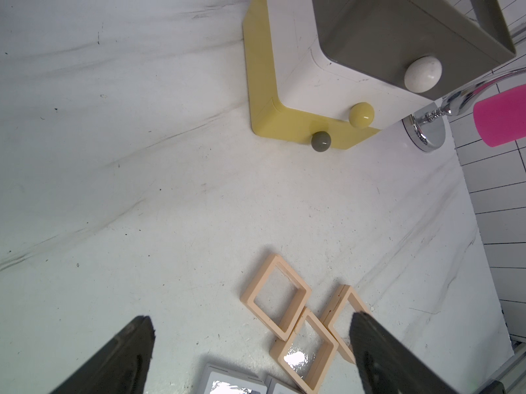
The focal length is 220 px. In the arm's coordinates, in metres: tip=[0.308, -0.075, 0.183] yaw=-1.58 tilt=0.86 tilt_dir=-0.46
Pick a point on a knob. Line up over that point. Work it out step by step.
Knob: pixel (424, 71)
Going straight down, the gripper lands at: (175, 288)
Offset right in the picture ≈ 0.178 m
Offset up in the picture ≈ 0.187 m
Picture right, in the arm's axes = (cos(yaw), sin(yaw)) = (cos(-1.58), sin(-1.58)) = (-0.009, -1.000)
Picture up, in the arm's axes = (-sin(yaw), cos(yaw)) = (1.000, -0.009)
Move = offset right · picture right + offset up · picture up = 0.178 · (-0.009, -1.000) + 0.187 · (1.000, -0.009) = (0.185, -0.180) m
Goal = tip + move = (0.308, -0.075) + (0.185, -0.180) = (0.493, -0.255) m
Distance to move = √(0.185² + (-0.180)²) = 0.258 m
Lined up already (within 0.02 m)? 0.258 ≥ 0.02, so no
